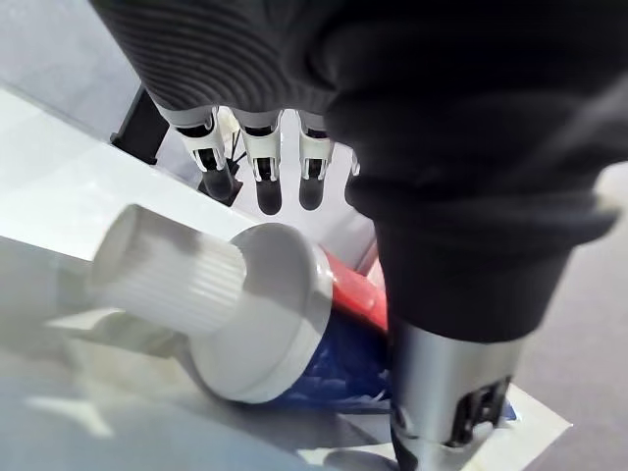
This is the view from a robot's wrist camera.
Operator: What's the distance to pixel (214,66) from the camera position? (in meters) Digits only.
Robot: 0.069
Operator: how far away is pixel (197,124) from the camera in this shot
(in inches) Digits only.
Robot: 4.9
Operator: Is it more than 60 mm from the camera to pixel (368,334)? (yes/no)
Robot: Yes.
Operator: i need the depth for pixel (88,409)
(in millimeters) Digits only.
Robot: 82
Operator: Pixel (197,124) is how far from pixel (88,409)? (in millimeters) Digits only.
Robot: 107
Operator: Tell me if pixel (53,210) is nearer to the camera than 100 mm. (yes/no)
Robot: No.
